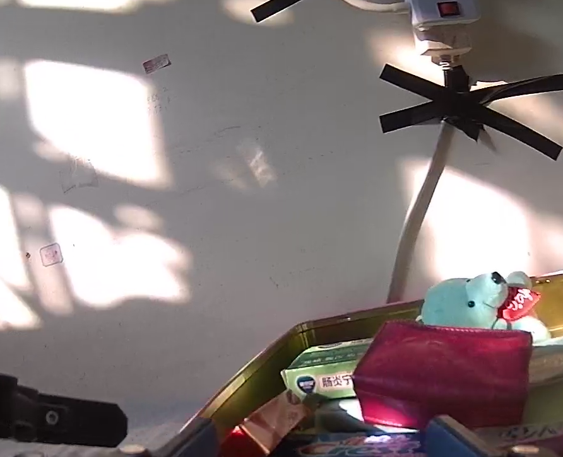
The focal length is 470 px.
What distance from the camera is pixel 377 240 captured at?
483 mm

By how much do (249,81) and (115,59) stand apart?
0.171 meters

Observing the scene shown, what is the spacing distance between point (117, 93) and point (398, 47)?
0.317 meters

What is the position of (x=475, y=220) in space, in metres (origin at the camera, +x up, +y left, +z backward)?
(0.014, -0.202, -0.465)

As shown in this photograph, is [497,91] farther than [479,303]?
Yes

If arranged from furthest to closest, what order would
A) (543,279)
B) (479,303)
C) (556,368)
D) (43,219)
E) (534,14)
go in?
(43,219), (534,14), (543,279), (479,303), (556,368)

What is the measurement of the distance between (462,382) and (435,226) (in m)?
0.266

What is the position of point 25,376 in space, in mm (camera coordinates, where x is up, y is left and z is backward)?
(-188, 366, -567)

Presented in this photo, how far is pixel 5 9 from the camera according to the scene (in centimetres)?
53.2

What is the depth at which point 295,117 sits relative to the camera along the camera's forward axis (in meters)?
0.488

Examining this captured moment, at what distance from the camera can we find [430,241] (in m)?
0.474

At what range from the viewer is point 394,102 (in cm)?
47.1

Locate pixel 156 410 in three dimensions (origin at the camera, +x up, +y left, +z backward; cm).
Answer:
(-20.9, 15.2, -51.4)

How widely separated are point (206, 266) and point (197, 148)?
131 mm

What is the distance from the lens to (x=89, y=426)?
0.155m

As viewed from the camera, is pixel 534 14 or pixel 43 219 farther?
pixel 43 219

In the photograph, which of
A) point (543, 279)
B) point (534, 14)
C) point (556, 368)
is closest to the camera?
point (556, 368)

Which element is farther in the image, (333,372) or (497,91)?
(497,91)

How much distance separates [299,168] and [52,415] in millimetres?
382

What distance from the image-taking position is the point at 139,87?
1.680ft

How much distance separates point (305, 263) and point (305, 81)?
0.639 feet

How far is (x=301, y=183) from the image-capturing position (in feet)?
1.613

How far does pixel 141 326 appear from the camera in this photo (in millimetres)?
531
